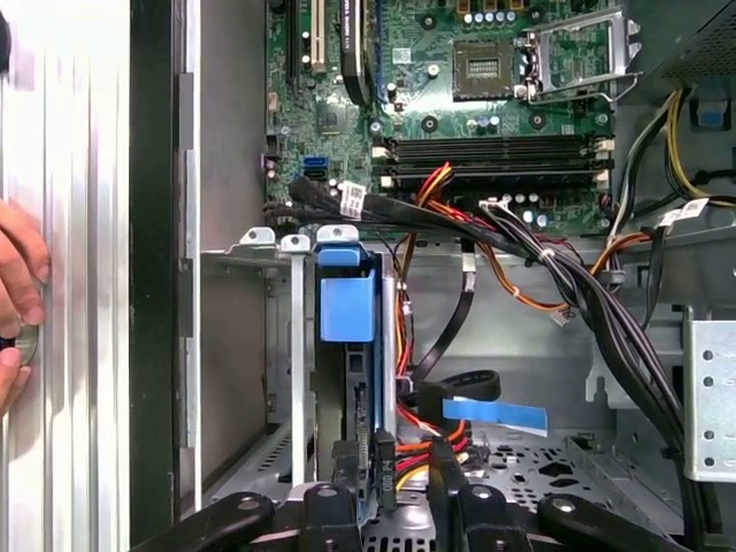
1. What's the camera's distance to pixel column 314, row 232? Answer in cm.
The camera is 33.4 centimetres from pixel column 314, row 232.
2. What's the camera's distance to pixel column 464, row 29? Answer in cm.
The camera is 32.2 centimetres from pixel column 464, row 29.
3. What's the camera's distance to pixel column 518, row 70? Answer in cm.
The camera is 31.8 centimetres from pixel column 518, row 70.
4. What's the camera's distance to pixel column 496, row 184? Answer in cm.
The camera is 30.9 centimetres from pixel column 496, row 184.
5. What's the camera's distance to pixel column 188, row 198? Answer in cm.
The camera is 18.5 centimetres from pixel column 188, row 198.
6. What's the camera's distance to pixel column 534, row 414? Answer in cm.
The camera is 13.2 centimetres from pixel column 534, row 414.
